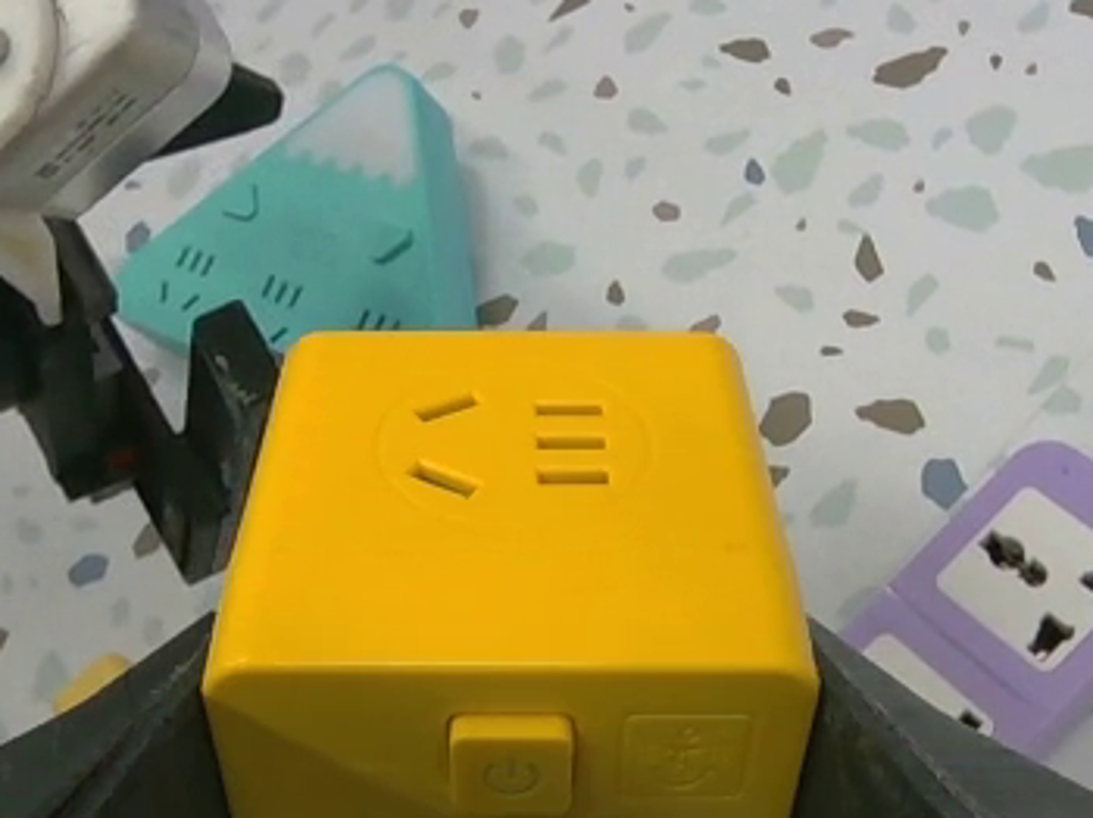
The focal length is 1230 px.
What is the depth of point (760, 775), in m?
0.12
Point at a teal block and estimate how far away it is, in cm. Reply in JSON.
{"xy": [345, 232], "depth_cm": 40.5}
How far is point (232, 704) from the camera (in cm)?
11.4
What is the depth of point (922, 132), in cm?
39.7
